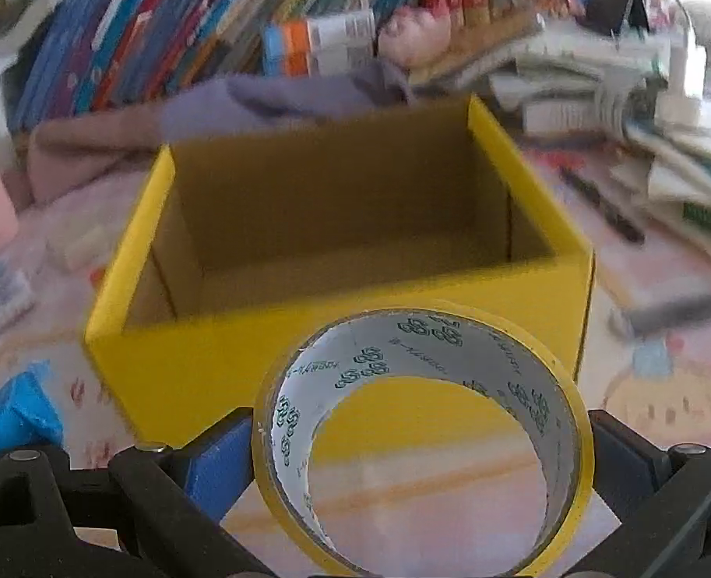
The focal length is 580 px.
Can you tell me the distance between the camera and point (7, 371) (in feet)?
1.39

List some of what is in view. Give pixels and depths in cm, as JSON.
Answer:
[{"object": "pen", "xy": [601, 209], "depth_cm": 48.7}, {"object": "open yellow cardboard box", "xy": [204, 364], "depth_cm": 25.4}, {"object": "purple cloth", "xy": [251, 103], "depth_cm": 69.6}]

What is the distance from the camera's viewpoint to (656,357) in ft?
1.14

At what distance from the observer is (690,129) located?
0.47 meters

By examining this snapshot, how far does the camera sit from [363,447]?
315 millimetres

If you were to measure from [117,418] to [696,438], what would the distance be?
0.37 m

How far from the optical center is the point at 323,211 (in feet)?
1.50

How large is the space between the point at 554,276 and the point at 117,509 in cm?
21.4

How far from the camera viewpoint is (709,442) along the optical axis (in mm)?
289

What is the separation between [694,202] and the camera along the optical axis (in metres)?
0.42

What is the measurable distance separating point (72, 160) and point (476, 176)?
520 mm

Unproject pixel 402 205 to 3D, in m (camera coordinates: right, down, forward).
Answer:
(0.037, -0.067, 0.461)

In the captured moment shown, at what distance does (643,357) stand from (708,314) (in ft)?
0.24

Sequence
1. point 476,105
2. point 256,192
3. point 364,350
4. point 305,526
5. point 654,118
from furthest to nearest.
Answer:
1. point 654,118
2. point 256,192
3. point 476,105
4. point 364,350
5. point 305,526

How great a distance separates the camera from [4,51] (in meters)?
0.67

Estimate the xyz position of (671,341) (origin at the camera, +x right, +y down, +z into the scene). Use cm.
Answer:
(21.5, 3.7, 35.6)

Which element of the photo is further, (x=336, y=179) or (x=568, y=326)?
(x=336, y=179)

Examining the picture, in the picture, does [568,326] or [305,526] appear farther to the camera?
[568,326]
